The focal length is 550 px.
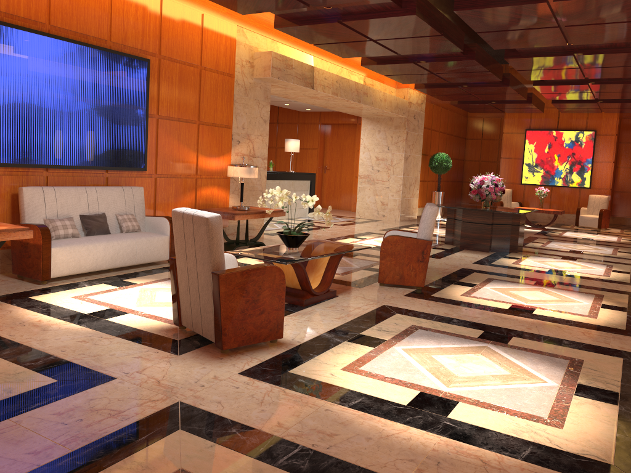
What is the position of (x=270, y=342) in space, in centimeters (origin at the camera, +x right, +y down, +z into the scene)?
(-33, 94, 402)

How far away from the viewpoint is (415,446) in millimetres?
2641

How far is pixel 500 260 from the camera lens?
28.4ft

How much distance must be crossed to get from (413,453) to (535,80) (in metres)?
10.7

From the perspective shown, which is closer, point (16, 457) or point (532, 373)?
point (16, 457)

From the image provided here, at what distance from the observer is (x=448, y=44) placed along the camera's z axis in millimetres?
8266

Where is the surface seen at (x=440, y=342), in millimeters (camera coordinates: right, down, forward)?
(987, 1004, 4298)

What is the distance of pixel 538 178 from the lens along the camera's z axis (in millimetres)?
17033

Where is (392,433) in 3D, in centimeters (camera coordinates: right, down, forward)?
(39, 110, 276)

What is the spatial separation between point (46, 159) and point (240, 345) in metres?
3.63

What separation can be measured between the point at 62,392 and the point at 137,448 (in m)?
0.80

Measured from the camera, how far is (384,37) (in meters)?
8.11

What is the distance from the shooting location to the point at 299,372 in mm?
3500

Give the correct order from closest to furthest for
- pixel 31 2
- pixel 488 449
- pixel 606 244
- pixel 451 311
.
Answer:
pixel 488 449 < pixel 451 311 < pixel 31 2 < pixel 606 244

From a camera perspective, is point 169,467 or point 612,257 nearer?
point 169,467

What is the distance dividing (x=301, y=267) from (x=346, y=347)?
46.5 inches

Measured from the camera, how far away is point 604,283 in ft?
23.7

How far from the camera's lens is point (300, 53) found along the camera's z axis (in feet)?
33.8

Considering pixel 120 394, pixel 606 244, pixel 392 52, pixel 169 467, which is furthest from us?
pixel 606 244

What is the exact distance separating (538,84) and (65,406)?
11191 millimetres

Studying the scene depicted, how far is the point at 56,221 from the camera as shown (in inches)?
228

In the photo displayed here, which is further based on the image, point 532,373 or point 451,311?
point 451,311

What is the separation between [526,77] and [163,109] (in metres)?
7.04
